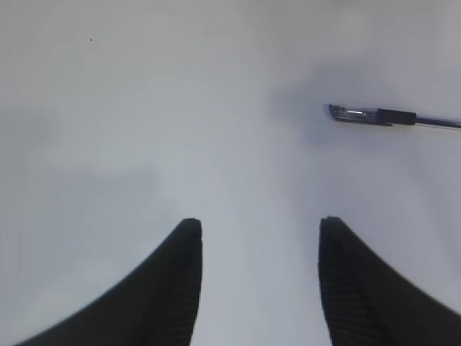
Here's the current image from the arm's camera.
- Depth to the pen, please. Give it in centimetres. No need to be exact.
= 31
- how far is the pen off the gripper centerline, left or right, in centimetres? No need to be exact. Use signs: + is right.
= 10
